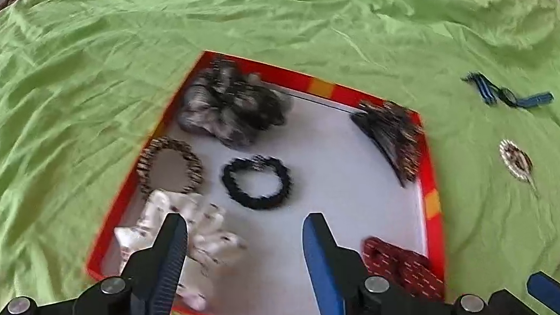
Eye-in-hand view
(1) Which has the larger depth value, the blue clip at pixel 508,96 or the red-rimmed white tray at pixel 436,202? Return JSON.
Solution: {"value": "blue clip"}
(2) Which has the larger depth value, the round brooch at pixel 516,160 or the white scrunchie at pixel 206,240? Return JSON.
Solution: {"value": "round brooch"}
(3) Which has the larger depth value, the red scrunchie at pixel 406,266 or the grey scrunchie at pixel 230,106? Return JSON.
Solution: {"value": "grey scrunchie"}
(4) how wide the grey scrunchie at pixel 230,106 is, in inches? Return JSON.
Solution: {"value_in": 2.7}
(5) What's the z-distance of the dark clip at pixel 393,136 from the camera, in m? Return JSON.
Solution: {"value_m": 0.302}
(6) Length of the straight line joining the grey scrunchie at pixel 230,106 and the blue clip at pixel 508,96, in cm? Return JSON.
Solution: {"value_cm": 52.4}
